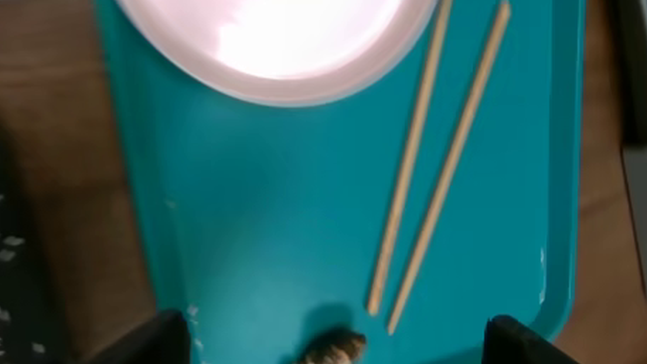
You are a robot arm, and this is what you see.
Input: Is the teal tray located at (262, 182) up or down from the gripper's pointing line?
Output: You'd move down.
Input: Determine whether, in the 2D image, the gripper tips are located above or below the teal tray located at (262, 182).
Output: The gripper tips appear below the teal tray located at (262, 182) in the 2D image.
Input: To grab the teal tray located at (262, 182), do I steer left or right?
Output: Looks like left.
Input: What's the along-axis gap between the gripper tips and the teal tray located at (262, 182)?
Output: 181 millimeters from the fingertips.
